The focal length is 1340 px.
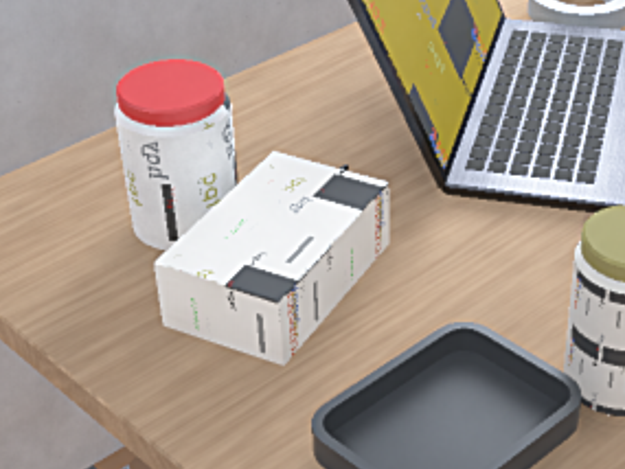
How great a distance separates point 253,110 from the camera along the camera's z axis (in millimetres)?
1265

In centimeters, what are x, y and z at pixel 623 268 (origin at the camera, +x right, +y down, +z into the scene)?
(19.6, 2.1, 83.2)

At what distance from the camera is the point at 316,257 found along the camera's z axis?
38.23 inches

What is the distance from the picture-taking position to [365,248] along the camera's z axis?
3.416ft

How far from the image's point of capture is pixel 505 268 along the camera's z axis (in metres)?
1.050

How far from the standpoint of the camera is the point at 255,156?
1.199 meters

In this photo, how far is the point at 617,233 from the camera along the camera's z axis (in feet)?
2.817

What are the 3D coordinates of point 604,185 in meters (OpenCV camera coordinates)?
(0.245, -0.042, 1.118)

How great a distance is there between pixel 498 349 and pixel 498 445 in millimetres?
84

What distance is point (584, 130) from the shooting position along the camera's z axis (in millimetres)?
1191

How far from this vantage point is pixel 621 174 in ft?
3.711

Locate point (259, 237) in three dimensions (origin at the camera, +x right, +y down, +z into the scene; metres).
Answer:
(-0.038, 0.003, 0.994)

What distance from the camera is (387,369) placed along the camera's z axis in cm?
92.1
